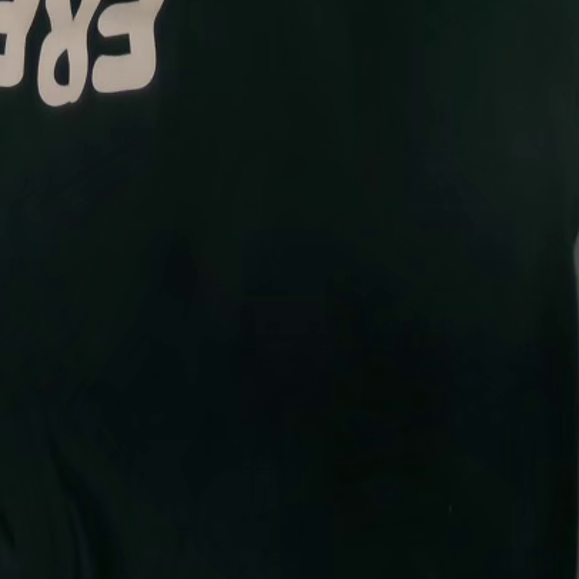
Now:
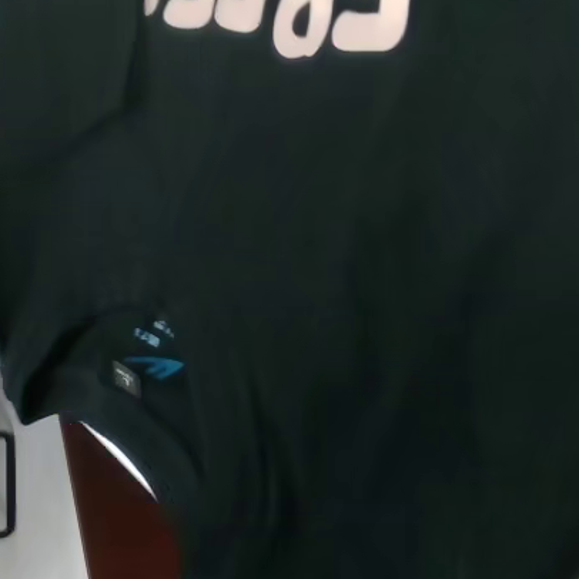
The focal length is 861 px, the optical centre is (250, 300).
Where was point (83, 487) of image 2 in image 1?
out of view
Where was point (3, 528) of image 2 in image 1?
out of view
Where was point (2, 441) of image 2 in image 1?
out of view
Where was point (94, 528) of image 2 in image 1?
out of view
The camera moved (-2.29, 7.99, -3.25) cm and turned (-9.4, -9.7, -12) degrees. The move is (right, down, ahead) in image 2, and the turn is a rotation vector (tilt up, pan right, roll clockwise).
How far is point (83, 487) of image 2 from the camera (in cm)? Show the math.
In image 1: out of view, so can't triangulate
Estimated depth ≈ 82.5 cm
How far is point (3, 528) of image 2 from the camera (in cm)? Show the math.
In image 1: out of view, so can't triangulate
Estimated depth ≈ 91.4 cm
